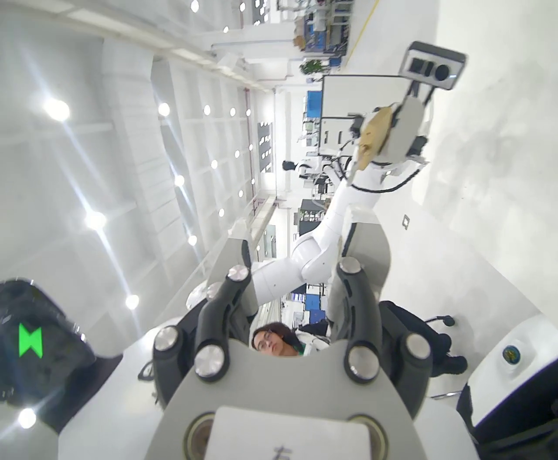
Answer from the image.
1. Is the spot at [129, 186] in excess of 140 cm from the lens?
Yes.
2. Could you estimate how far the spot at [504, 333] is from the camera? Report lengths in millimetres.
858 mm.
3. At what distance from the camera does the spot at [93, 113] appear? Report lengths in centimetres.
278.3 cm.
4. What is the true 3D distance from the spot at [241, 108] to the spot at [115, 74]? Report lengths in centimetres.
347.8 cm.
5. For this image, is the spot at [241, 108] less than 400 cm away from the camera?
No.
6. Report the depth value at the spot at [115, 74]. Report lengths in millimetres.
2912 mm.
